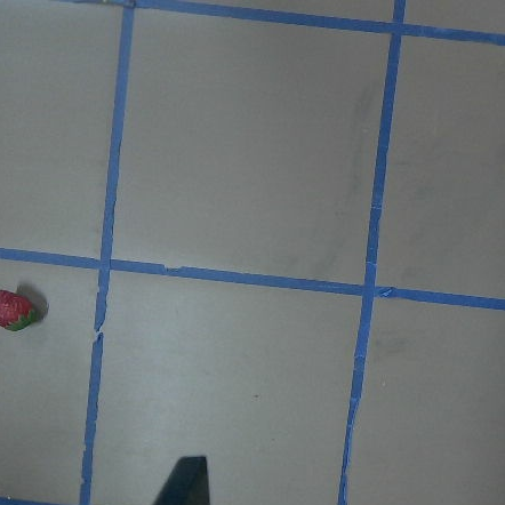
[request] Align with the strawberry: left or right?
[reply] Left.
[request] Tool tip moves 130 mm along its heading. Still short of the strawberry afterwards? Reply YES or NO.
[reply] YES.
